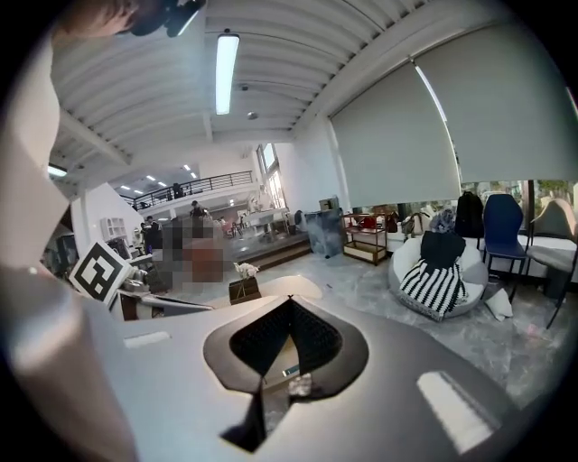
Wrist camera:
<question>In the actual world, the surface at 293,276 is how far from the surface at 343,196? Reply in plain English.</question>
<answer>Somewhere around 1.83 meters.</answer>
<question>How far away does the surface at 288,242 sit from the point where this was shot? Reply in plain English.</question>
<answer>About 2.99 meters from the camera.</answer>
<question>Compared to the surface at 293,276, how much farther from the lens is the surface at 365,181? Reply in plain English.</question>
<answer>It's 0.92 meters farther away.</answer>
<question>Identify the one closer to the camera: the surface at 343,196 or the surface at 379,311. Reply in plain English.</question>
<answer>The surface at 379,311 sits closer.</answer>
